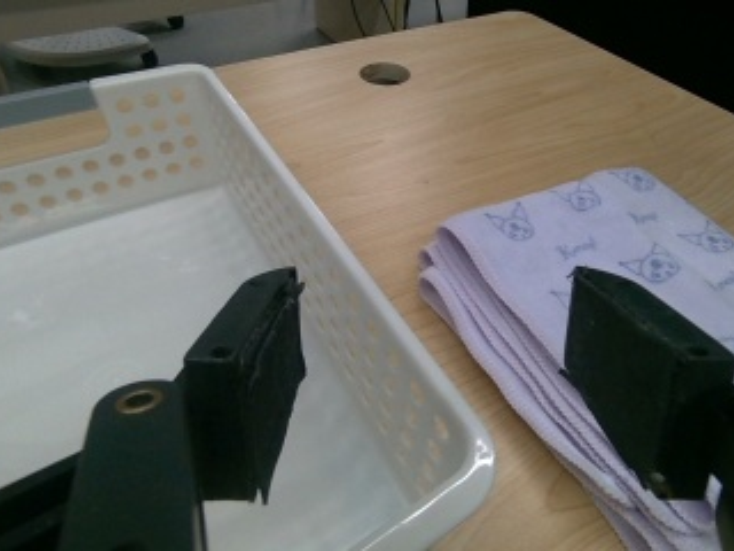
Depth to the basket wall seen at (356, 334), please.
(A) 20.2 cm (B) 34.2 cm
(A)
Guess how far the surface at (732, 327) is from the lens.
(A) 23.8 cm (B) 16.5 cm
(A)
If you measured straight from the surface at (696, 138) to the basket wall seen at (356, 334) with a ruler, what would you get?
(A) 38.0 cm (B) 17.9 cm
(A)
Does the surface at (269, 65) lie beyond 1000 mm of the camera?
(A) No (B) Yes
(A)
